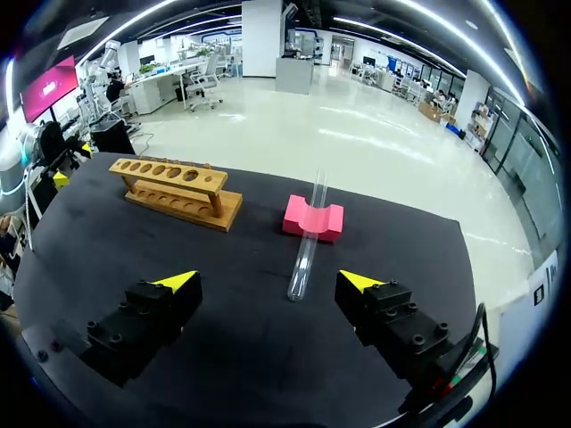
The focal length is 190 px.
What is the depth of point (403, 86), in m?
3.964
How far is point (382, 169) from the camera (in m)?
1.744
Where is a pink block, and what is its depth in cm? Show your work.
Position in the image: (324, 222)
Edge pixels: (286, 212), (341, 226)
Apparent size = √((341 - 286)² + (226 - 212)²) = 57 px
True size ≈ 7.8 cm
Depth = focal length × true size / apparent size = 190 × 7.8 / 57 = 26.0 cm
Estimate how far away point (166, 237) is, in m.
0.256
